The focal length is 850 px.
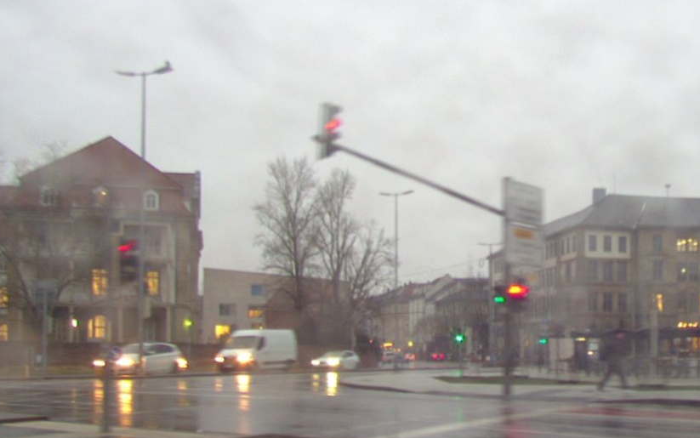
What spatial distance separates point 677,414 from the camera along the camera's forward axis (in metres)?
15.8

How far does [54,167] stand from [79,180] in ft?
7.10

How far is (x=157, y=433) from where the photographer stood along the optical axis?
14.7 metres

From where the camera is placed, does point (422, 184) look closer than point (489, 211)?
Yes

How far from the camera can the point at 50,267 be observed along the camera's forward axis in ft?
255

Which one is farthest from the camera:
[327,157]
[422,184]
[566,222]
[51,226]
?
[51,226]

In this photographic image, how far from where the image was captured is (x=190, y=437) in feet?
44.7

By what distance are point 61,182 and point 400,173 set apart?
65125 mm

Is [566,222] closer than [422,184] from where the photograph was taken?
No

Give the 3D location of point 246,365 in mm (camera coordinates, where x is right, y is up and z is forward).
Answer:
(-5439, -7628, 45777)

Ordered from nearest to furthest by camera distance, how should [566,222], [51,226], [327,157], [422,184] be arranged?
[327,157]
[422,184]
[566,222]
[51,226]

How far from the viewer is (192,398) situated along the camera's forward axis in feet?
77.6

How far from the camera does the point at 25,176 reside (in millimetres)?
77998

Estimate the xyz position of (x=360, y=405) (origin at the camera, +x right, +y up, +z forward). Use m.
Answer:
(0.25, -4.25, 19.73)

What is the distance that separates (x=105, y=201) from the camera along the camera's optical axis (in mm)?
78264

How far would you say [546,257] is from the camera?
960 inches

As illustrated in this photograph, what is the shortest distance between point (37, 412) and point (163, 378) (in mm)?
15450

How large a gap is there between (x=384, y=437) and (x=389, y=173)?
8751 millimetres

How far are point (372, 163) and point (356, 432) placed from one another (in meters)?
7.64

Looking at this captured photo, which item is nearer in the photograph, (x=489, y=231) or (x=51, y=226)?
(x=489, y=231)

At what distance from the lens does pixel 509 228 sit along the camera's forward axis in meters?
24.0

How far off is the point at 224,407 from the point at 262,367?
26846 millimetres

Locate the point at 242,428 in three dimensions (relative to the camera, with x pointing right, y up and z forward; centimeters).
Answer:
(-185, -356, 1493)
